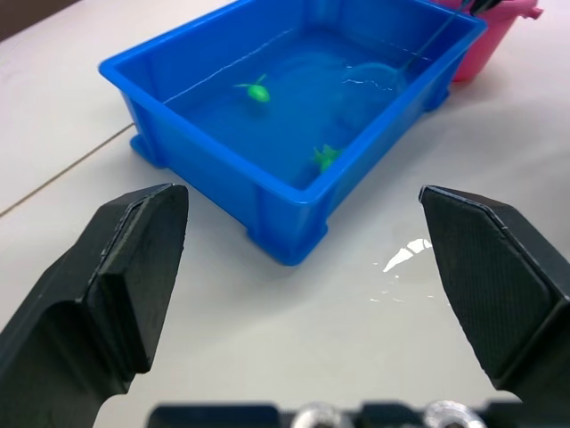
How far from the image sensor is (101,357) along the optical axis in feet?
0.20

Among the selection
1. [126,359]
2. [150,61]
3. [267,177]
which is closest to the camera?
[126,359]

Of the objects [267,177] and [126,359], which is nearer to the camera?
[126,359]

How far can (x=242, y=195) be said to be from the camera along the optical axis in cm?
22.6

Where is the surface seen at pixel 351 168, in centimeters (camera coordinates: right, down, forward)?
(3.9, -2.6, 20.2)

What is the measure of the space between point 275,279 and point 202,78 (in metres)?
0.19

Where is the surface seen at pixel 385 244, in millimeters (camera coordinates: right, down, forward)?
(76, 23, 260)

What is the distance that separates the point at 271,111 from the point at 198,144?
0.13 meters

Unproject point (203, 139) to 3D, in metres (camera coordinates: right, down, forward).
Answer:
(-0.046, -0.042, 0.202)

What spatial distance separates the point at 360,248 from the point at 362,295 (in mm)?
37

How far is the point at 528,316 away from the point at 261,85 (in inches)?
12.37

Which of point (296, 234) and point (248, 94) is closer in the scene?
point (296, 234)

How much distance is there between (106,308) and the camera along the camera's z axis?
0.06 metres

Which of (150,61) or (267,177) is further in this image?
(150,61)

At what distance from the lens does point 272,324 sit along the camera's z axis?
0.22 meters

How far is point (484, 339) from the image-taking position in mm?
72

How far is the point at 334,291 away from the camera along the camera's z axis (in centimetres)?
23.7

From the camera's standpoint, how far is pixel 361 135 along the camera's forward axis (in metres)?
0.21

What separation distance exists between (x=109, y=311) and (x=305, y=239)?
0.594 ft

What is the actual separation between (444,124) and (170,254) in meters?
0.33

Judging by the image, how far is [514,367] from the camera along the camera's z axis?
6.4 cm

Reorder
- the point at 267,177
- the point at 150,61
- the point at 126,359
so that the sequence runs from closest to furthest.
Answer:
1. the point at 126,359
2. the point at 267,177
3. the point at 150,61

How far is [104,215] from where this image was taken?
2.74 inches
